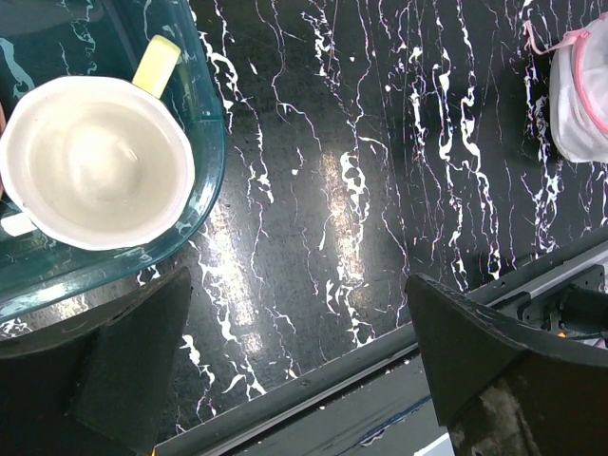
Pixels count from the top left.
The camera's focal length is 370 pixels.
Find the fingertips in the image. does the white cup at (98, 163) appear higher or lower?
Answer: Higher
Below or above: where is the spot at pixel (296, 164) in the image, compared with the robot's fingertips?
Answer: Above
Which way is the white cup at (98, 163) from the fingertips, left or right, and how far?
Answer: Left 142 millimetres
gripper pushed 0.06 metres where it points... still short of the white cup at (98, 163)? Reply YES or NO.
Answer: YES
